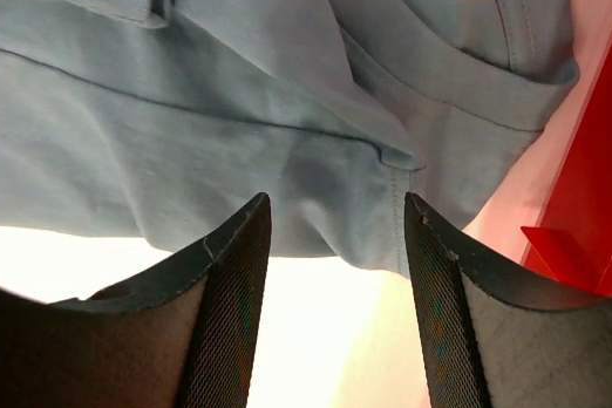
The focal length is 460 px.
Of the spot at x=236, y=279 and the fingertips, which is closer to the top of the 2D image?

The fingertips are closer to the top edge than the spot at x=236, y=279.

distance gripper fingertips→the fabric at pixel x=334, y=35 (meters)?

Estimated at 0.055 meters.

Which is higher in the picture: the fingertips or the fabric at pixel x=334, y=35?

In the picture, the fabric at pixel x=334, y=35 appears higher than the fingertips.

